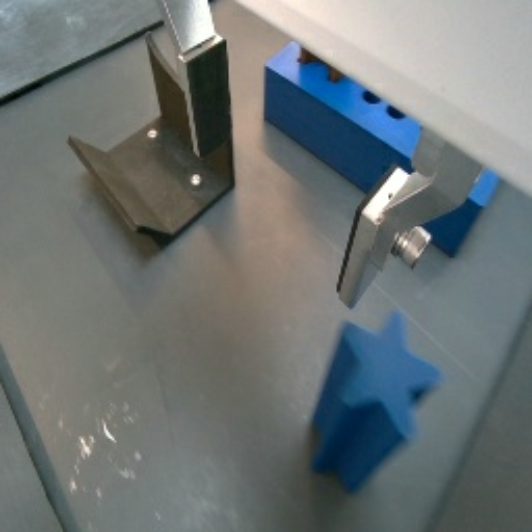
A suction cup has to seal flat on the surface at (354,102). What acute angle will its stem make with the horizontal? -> 90°
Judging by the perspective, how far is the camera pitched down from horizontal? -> 54°
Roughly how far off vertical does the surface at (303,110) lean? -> 2°
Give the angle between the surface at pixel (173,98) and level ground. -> 89°
